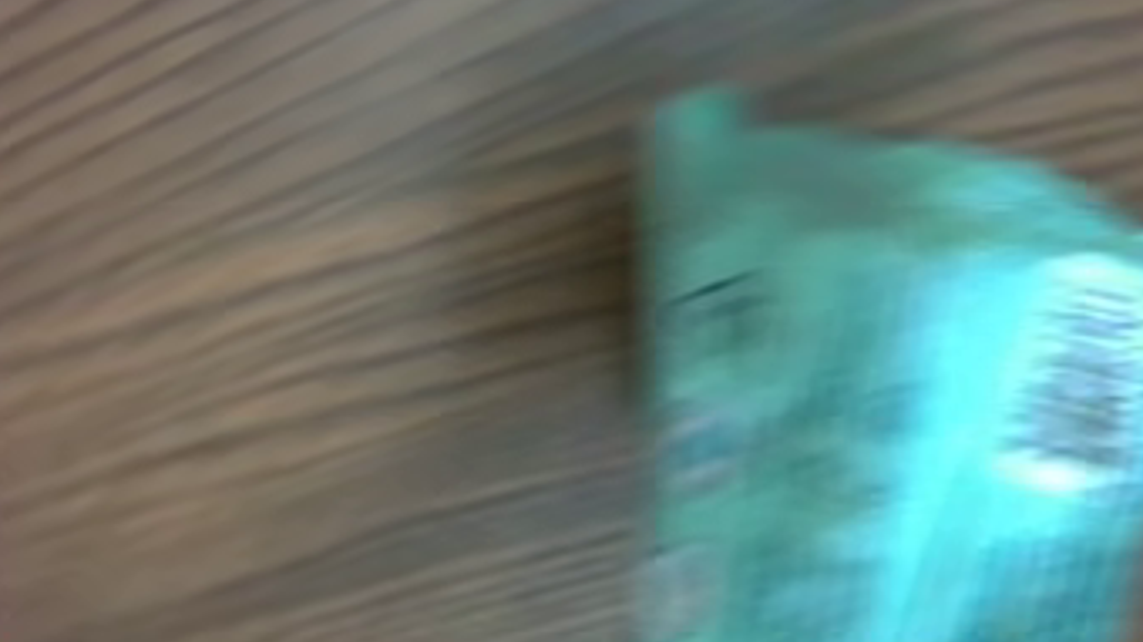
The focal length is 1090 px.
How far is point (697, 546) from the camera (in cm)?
13.8
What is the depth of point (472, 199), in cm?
23.6
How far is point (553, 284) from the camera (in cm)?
24.0
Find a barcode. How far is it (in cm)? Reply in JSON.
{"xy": [1084, 388], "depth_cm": 13.7}
